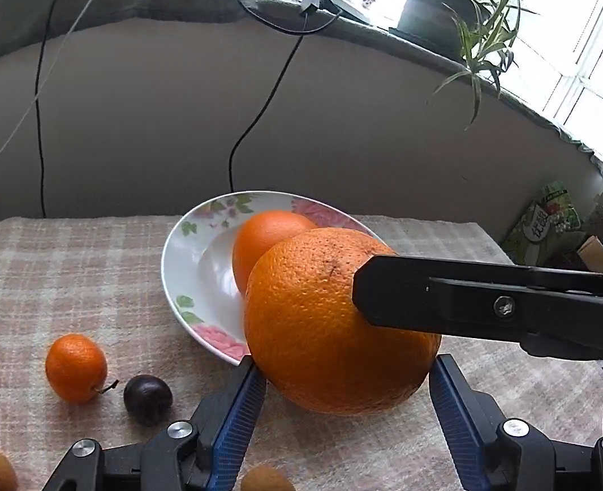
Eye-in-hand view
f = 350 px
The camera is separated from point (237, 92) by 368mm.
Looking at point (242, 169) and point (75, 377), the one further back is point (242, 169).
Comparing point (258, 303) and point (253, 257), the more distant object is point (253, 257).
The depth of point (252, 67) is 354mm.
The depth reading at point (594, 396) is 238mm.
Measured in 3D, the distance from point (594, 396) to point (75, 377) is 437mm.
